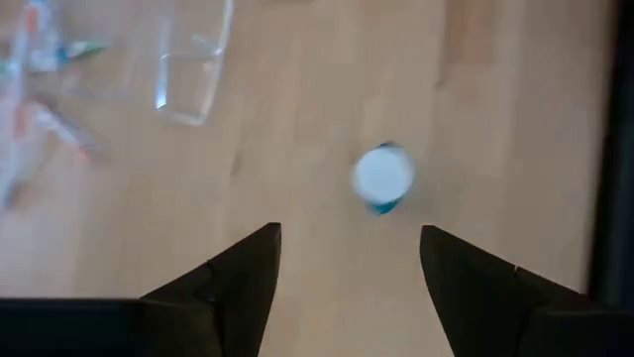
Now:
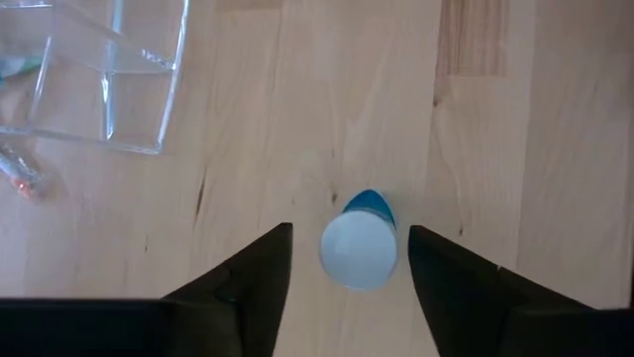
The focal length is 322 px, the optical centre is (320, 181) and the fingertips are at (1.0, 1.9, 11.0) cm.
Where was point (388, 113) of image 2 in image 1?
[399, 93]
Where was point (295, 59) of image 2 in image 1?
[321, 48]
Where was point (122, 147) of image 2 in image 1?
[173, 116]
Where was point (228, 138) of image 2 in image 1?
[263, 111]
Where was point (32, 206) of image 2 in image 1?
[89, 168]
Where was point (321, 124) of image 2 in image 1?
[342, 100]
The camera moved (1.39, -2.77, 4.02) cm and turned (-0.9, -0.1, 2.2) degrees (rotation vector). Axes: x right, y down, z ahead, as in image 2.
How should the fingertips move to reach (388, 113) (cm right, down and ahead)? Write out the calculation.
Same point in image 1: (399, 93)
Lens distortion: small
Corrected for the turn = (399, 93) rotated by (0.9, 0.1, -2.2) degrees = (396, 85)
Disparity in y = 85 - 113 = -28 px
Pixels from centre = 85 - 181 = -96 px
Depth = (focal length × move down - pixels from centre × move ahead) / disparity = (322 × (-2.77) - (-96) × 4.02) / (-28) = (-891.94 - (-385.92)) / (-28) = -506.02 / (-28) = 18.1 cm
Right of the camera = (x - centre x) × depth / focal length = (388 - 320) × 18.1 / 322 = 3.8 cm
Down from the camera = (y - centre y) × depth / focal length = (113 - 181) × 18.1 / 322 = -3.8 cm
Offset = (right, down, depth) - fingertips = (3.8, -3.8, 18.1) - (1.0, 1.9, 11.0) = (2.8, -5.7, 7.1) cm
Would the fingertips close on that exact spot? no
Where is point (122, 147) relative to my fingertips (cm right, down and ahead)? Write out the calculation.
Same point in image 1: (173, 116)
Lens distortion: small
Corrected for the turn = (173, 116) rotated by (0.9, 0.1, -2.2) degrees = (171, 116)
Disparity in x = 171 - 122 = 49 px
Pixels from centre = 171 - 320 = -149 px
Depth = (focal length × move right - pixels from centre × move ahead) / disparity = (322 × 1.39 - (-149) × 4.02) / 49 = (447.58 - (-598.98)) / 49 = 1046.56 / 49 = 21.4 cm
Right of the camera = (x - centre x) × depth / focal length = (122 - 320) × 21.4 / 322 = -13.2 cm
Down from the camera = (y - centre y) × depth / focal length = (147 - 181) × 21.4 / 322 = -2.3 cm
Offset = (right, down, depth) - fingertips = (-13.2, -2.3, 21.4) - (1.0, 1.9, 11.0) = (-14.2, -4.2, 10.4) cm
Would the fingertips close on that exact spot? no
